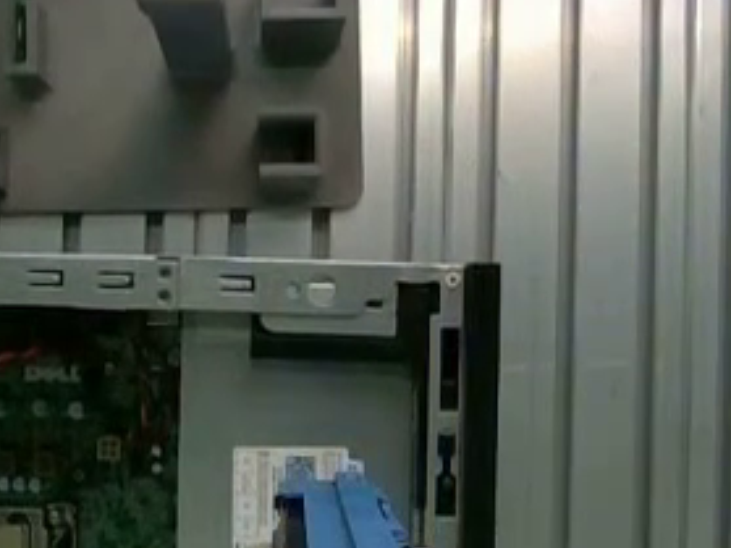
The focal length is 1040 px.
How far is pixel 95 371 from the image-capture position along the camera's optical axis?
0.465m

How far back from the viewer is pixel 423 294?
33.2 centimetres

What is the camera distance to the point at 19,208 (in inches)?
18.85

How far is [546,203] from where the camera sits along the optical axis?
51.2 centimetres

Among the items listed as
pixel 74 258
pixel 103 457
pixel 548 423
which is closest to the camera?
pixel 74 258

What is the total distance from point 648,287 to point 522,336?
0.067 metres

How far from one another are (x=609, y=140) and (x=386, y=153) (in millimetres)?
109

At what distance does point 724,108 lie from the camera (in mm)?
523

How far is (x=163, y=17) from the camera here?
1.240ft

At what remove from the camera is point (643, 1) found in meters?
0.522

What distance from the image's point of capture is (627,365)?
1.676 ft

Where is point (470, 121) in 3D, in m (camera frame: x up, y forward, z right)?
(0.073, 0.510, 0.050)

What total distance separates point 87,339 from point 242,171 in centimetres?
10.7

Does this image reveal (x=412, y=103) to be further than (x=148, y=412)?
Yes

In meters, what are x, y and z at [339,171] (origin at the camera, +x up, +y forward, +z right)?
(0.048, 0.496, -0.013)

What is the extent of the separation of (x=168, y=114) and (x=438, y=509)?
24.8cm

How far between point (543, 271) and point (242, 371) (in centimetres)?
21.7

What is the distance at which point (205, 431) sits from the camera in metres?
0.334

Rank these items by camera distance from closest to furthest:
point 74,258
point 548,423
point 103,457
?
point 74,258
point 103,457
point 548,423

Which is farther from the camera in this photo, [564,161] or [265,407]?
[564,161]

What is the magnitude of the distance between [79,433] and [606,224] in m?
0.270

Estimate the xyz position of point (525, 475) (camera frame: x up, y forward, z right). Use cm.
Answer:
(-9.8, 50.4, 7.7)

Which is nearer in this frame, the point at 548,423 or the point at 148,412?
the point at 148,412
